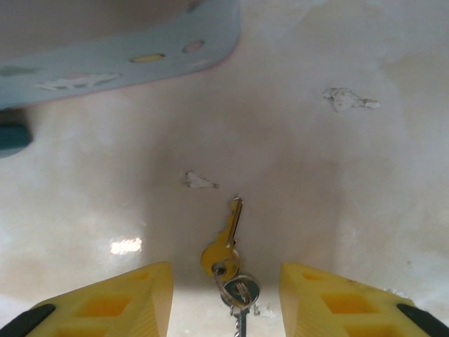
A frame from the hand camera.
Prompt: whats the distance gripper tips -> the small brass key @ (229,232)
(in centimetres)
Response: 1.4 cm

